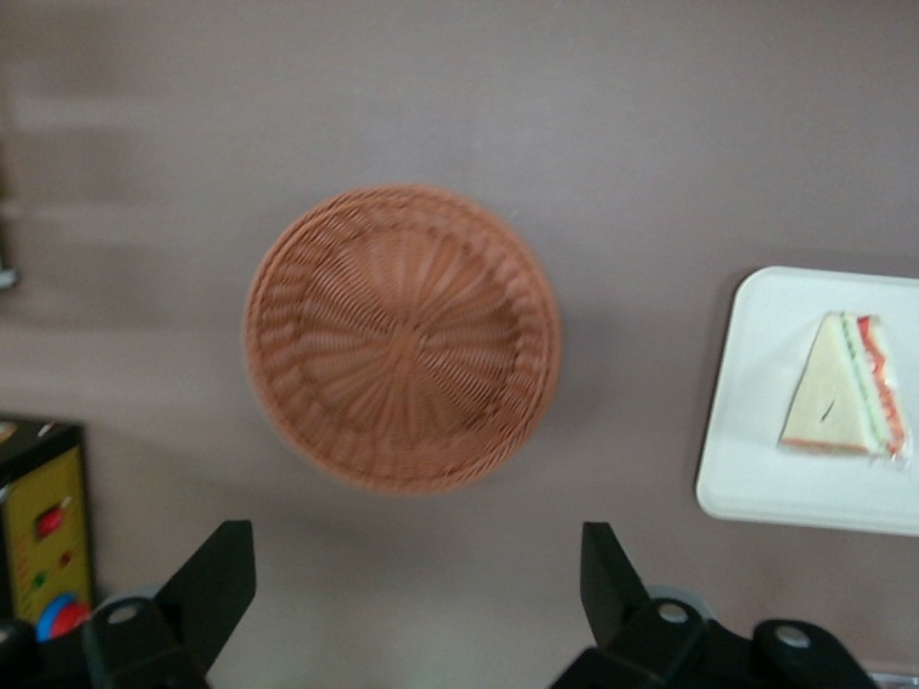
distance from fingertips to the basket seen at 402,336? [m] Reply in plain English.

Distance is 0.400 metres.

